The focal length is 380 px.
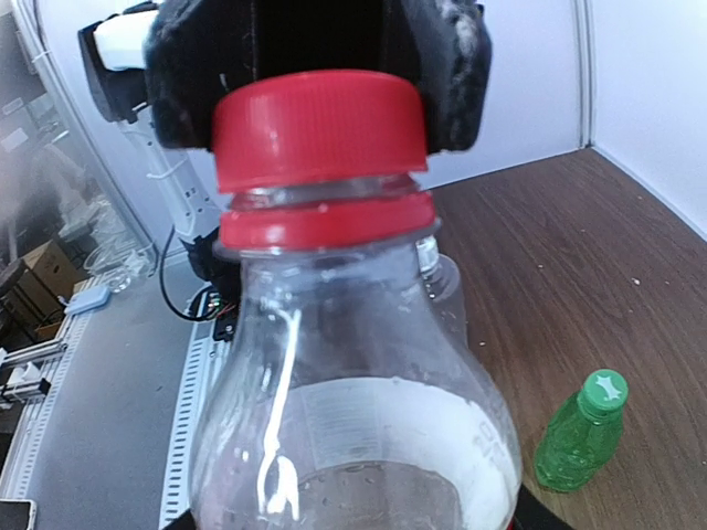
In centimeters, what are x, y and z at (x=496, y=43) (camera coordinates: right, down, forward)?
(25.4, -40.5, 57.9)

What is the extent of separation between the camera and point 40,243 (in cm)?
231.5

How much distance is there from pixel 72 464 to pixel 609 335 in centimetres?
78.0

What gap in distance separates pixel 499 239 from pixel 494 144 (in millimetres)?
265

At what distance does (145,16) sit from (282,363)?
0.340 m

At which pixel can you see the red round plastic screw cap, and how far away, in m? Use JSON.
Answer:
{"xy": [318, 116], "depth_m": 0.048}

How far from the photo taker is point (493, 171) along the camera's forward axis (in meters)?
0.691

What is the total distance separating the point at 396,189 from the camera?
0.056 metres

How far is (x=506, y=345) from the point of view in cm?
40.7

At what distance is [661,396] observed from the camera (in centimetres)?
29.1

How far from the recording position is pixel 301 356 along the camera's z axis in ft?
0.187

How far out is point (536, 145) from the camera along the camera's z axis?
0.715 metres

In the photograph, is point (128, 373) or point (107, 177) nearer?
point (128, 373)

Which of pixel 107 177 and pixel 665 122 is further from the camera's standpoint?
pixel 107 177

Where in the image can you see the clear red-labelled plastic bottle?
(354, 420)

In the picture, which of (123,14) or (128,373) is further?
(128,373)

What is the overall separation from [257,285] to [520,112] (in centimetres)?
76.1

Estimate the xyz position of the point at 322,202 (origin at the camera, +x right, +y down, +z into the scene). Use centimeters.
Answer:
(-0.5, -0.8, 5.2)

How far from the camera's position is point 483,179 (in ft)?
2.234
